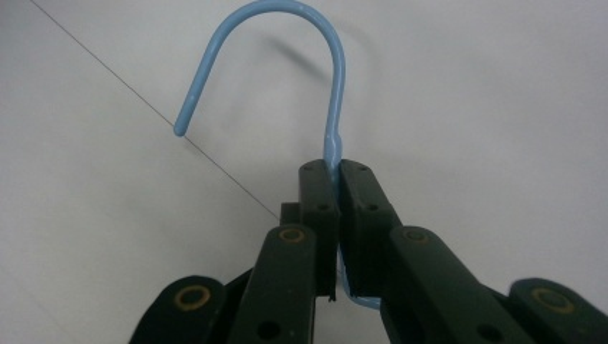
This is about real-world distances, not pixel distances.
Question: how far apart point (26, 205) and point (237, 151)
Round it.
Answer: about 0.09 m

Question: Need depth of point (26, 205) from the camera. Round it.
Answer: about 0.13 m

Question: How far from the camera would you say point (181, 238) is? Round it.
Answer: about 0.13 m

